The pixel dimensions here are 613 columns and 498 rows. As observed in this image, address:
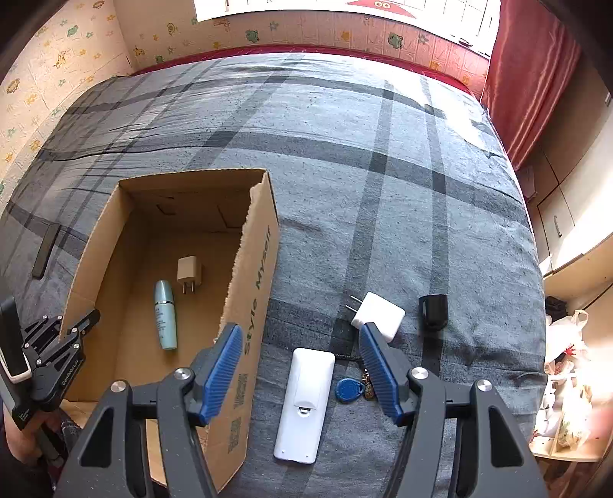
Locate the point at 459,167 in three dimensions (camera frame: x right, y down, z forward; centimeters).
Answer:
(31.7, -19.9, 36.8)

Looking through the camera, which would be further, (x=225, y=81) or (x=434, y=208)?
(x=225, y=81)

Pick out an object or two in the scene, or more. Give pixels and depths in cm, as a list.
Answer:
- cardboard box (251, 291): 20.0 cm
- white remote (305, 402): 21.5 cm
- key fob (349, 389): 23.1 cm

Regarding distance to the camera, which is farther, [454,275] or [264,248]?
[454,275]

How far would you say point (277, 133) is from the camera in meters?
0.40

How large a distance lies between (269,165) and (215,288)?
0.22 meters

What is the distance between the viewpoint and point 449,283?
10.82 inches

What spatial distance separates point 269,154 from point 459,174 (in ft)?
1.19

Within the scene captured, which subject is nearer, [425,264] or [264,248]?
[264,248]

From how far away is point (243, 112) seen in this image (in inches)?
17.35

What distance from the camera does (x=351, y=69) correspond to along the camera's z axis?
0.51 m

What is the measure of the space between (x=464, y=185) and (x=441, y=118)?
0.825 ft

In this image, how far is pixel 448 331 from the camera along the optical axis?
250 mm

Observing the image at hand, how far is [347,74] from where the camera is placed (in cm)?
50.1

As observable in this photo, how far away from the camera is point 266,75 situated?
1.686 feet

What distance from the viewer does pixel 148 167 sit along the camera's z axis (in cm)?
39.1

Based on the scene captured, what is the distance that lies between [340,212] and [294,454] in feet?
1.03

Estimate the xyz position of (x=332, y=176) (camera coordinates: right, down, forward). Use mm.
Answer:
(47, -141, 353)
